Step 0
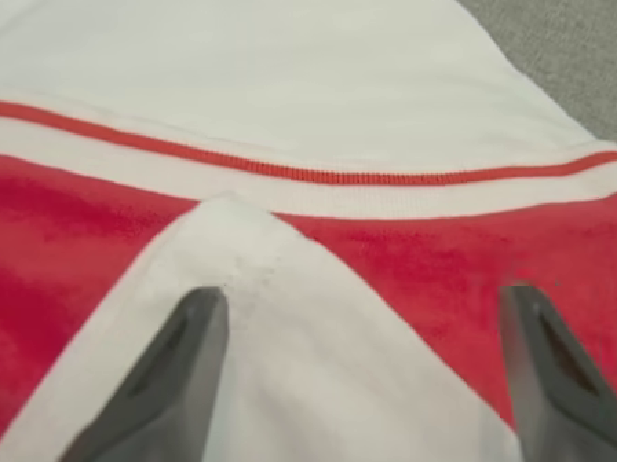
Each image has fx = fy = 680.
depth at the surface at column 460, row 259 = 0.142 m
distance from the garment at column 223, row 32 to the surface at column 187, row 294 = 0.089 m
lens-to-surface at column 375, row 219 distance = 0.145 m
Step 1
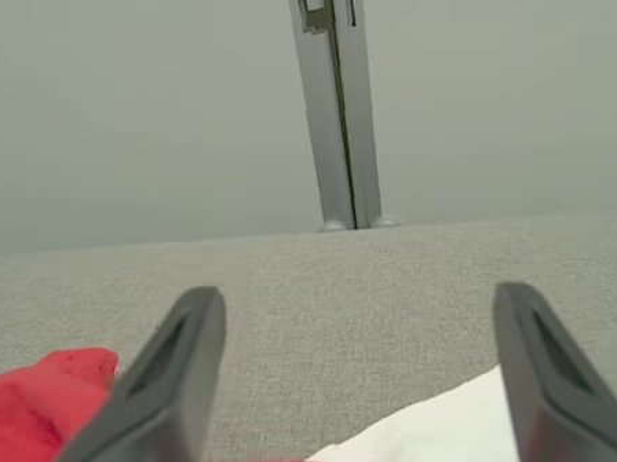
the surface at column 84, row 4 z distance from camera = 0.757 m
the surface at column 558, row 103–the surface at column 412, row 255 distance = 0.363 m
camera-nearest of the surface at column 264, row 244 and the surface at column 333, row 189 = the surface at column 264, row 244
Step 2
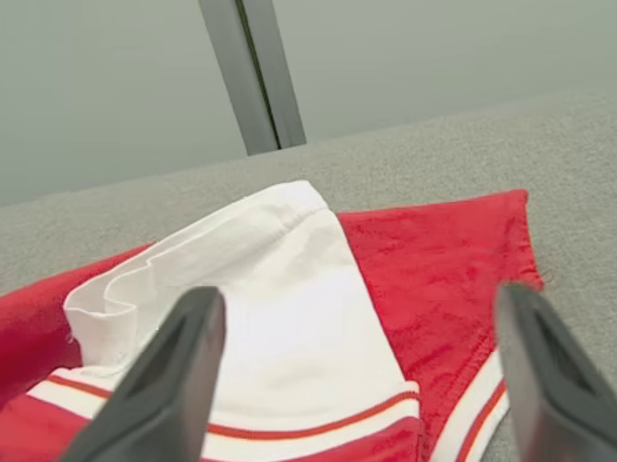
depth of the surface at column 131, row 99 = 0.779 m
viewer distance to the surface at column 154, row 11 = 0.729 m
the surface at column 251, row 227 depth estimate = 0.290 m
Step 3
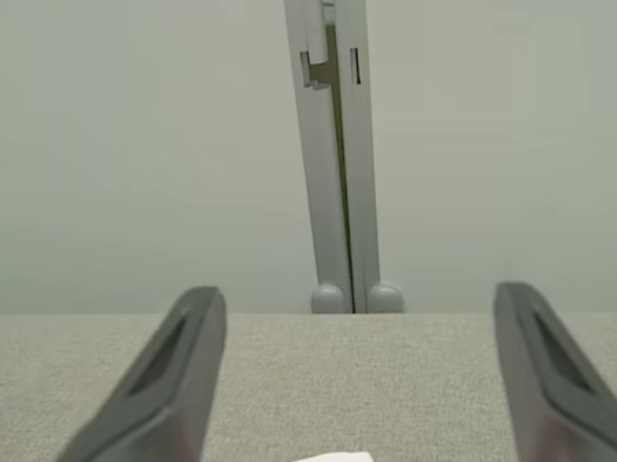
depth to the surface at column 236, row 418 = 0.361 m
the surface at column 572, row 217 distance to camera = 0.681 m
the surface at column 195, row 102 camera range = 0.716 m
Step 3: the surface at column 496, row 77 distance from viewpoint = 0.644 m
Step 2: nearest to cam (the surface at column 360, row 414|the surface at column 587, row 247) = the surface at column 360, row 414
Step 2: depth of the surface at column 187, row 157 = 0.813 m
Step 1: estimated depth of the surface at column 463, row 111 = 0.748 m
